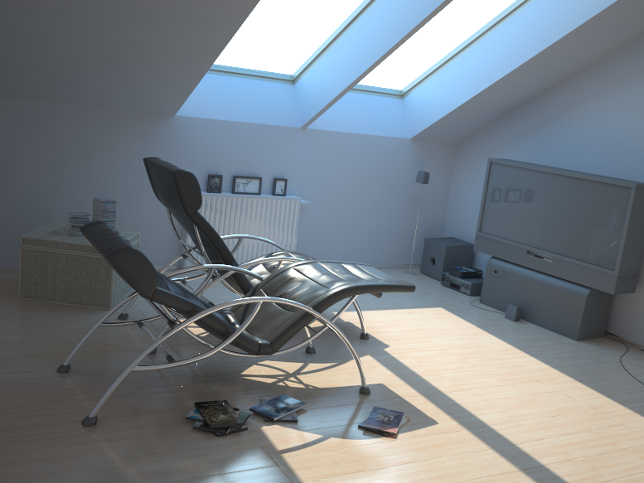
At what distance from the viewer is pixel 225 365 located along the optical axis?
16.2 feet

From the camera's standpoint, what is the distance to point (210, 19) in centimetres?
546

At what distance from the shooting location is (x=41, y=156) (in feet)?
21.3

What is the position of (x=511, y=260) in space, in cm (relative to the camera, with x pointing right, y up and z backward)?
(185, -19, -710)

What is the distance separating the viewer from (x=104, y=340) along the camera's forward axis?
5151 millimetres

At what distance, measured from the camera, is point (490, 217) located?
24.1 ft

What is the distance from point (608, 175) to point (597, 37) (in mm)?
1233

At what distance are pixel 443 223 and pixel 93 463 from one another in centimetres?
601

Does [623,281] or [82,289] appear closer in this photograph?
[82,289]

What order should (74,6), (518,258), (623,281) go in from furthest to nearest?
(518,258) → (623,281) → (74,6)

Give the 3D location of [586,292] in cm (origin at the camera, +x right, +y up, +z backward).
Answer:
(232, -44, -638)

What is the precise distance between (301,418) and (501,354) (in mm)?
2239

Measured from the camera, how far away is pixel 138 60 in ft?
19.4

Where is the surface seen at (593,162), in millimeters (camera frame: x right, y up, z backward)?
(2563, 742, -6884)

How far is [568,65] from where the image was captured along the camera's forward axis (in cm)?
694

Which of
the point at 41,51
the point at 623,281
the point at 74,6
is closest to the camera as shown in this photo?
the point at 74,6

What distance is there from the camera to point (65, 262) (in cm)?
578

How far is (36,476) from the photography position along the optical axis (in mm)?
3325

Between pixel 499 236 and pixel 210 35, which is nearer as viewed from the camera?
pixel 210 35

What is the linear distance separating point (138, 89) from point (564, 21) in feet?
12.2

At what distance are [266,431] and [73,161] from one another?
12.1 feet

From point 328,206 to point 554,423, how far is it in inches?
158

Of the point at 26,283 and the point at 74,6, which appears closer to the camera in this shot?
the point at 74,6
